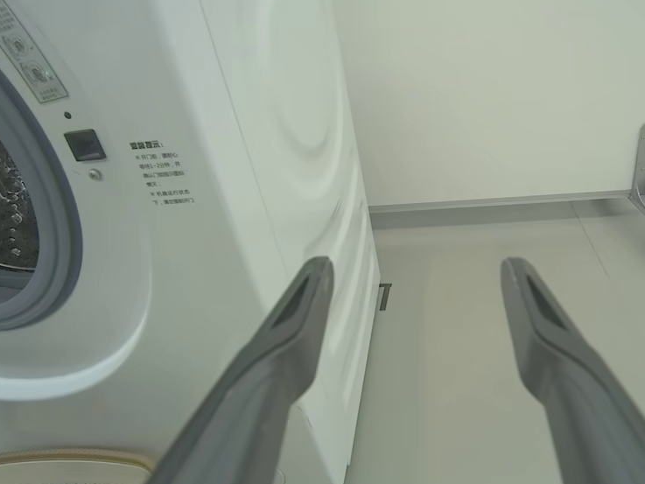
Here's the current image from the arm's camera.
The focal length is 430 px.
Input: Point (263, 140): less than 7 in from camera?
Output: no
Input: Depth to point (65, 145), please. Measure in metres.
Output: 0.351 m
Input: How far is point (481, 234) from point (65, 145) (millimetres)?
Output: 945 mm
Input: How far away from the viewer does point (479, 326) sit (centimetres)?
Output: 78.2 cm
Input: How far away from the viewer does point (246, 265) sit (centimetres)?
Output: 35.2 cm
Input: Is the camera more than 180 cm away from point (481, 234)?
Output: no
